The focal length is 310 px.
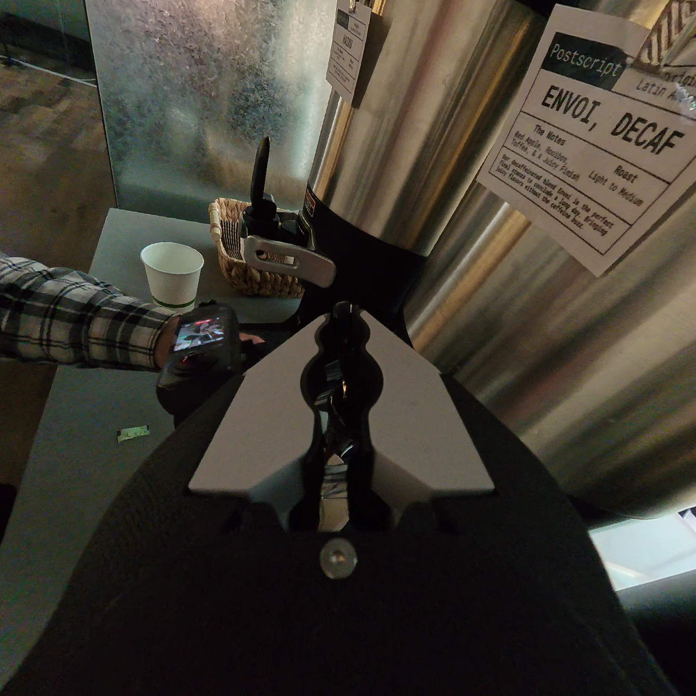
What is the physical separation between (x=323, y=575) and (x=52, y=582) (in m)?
0.40

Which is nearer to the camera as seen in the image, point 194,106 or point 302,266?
point 302,266

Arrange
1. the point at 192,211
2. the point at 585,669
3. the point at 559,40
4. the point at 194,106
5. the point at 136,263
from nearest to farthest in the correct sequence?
the point at 585,669, the point at 559,40, the point at 136,263, the point at 194,106, the point at 192,211

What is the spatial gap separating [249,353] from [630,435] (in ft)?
0.78

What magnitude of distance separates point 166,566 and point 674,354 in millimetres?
168

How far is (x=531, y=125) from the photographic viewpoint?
13.2cm

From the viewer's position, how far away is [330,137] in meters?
0.31

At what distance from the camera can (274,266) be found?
1.185 ft

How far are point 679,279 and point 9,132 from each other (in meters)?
4.48

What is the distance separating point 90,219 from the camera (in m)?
2.24

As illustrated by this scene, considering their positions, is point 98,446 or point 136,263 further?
point 136,263

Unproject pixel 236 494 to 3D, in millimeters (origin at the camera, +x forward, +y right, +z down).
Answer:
(62, -23, 30)

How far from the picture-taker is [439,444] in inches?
2.90

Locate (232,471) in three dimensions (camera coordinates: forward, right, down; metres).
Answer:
(0.066, -0.025, 0.027)

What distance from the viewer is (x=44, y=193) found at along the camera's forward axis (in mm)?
2262

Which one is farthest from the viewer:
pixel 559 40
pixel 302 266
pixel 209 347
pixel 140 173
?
pixel 140 173

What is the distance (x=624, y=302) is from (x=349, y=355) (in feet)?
0.35

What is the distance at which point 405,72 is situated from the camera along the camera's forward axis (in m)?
0.24

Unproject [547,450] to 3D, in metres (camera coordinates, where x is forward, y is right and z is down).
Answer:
(0.161, 0.102, 0.053)

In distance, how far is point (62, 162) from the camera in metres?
2.64

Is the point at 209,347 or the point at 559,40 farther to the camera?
the point at 209,347

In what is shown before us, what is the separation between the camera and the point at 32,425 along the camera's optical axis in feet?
4.11

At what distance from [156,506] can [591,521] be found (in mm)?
223
